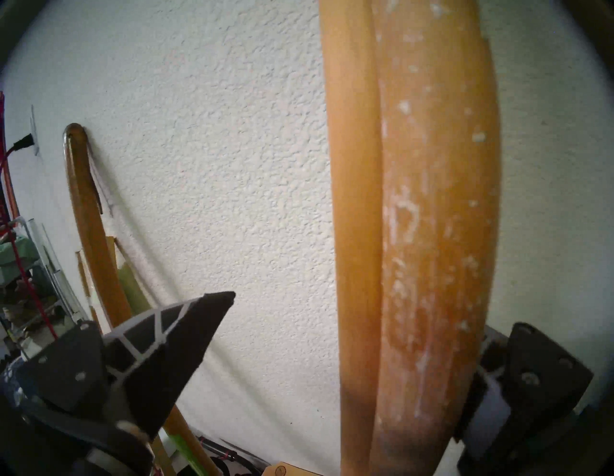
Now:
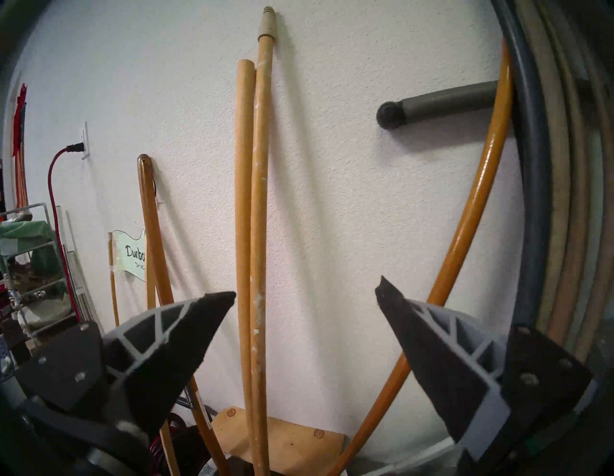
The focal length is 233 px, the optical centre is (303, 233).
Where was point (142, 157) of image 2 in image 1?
[69, 129]
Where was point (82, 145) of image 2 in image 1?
[30, 137]
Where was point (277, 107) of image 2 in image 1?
out of view
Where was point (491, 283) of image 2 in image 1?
out of view
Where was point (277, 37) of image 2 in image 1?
out of view
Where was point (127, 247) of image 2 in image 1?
hidden
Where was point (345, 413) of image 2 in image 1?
out of view
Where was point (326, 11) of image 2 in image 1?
out of view
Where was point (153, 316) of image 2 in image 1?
on the gripper
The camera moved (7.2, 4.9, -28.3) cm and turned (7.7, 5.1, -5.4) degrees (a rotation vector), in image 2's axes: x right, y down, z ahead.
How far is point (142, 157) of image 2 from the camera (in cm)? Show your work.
Match in image 1: (69, 129)
Lens distortion: too large to triangulate
Estimated depth ≈ 50.1 cm
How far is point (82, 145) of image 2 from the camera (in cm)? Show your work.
Match in image 1: (30, 137)
Lens distortion: too large to triangulate
Estimated depth ≈ 61.9 cm
